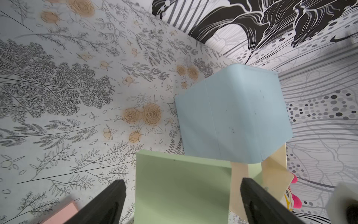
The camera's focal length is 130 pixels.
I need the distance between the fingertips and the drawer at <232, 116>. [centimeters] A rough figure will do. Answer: 12 cm.
